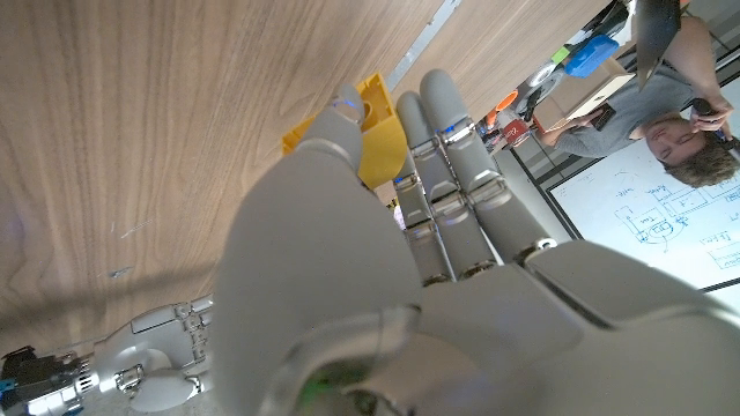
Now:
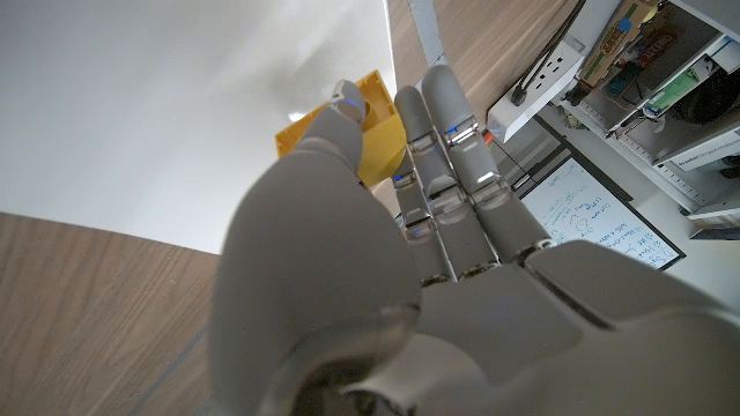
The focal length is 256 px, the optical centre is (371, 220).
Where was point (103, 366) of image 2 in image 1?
[275, 111]
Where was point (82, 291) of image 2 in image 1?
out of view
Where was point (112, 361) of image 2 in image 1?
[284, 105]
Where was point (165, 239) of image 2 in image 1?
out of view
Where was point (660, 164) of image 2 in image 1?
out of view
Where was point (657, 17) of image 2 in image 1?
out of view
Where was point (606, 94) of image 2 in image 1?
out of view
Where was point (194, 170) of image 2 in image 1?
out of view
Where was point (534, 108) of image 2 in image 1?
out of view
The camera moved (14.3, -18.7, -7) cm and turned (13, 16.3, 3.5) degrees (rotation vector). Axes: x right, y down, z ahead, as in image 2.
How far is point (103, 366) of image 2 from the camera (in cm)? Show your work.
Match in image 1: (275, 111)
Lens distortion: small, but non-square pixels can throw off triangulation
Estimated depth ≈ 29.2 cm
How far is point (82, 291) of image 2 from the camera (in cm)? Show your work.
Match in image 1: out of view, so can't triangulate
Estimated depth ≈ 19.7 cm
